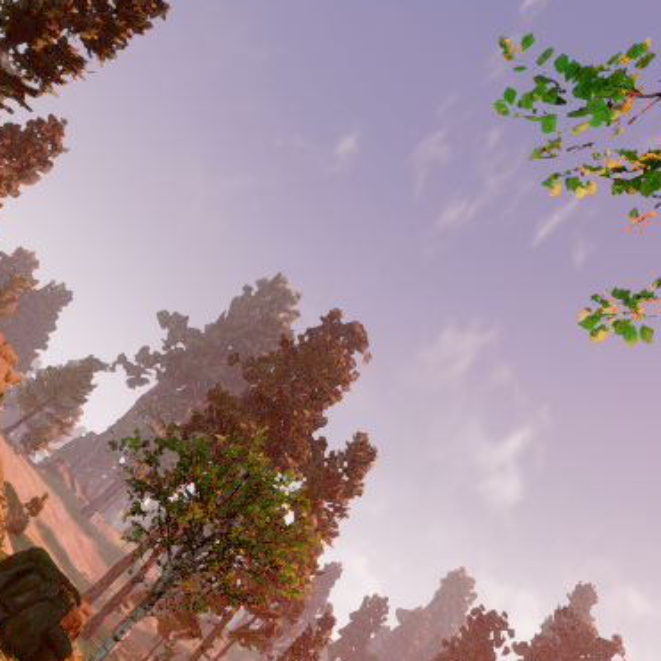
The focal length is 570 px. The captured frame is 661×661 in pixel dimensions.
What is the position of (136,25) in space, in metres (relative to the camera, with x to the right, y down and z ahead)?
(-10.45, -16.50, 36.01)

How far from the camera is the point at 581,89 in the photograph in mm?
4224

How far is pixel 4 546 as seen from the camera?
32471 mm

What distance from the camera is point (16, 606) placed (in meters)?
17.2

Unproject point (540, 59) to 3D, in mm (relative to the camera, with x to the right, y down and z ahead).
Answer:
(1612, -1987, 4464)

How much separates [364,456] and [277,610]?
18500 mm

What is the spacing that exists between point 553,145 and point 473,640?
7082cm

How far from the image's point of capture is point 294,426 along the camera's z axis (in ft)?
176

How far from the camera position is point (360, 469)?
6256 cm

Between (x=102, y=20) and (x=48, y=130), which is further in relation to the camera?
(x=48, y=130)

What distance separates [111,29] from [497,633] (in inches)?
2682

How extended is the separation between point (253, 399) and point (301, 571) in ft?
57.4

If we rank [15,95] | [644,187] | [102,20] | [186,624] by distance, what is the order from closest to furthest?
[644,187] < [15,95] < [102,20] < [186,624]

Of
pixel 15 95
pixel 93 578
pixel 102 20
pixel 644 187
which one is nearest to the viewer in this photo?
pixel 644 187

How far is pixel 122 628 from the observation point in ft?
57.0

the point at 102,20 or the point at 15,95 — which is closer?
the point at 15,95

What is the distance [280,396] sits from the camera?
5678 cm

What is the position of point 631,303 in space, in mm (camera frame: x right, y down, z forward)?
(3921, -311, 7105)

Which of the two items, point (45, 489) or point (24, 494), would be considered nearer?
point (24, 494)

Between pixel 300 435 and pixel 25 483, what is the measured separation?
37423mm

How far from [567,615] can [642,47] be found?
76722 mm

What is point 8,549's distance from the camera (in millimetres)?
33888

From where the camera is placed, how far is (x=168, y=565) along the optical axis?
18.3 metres
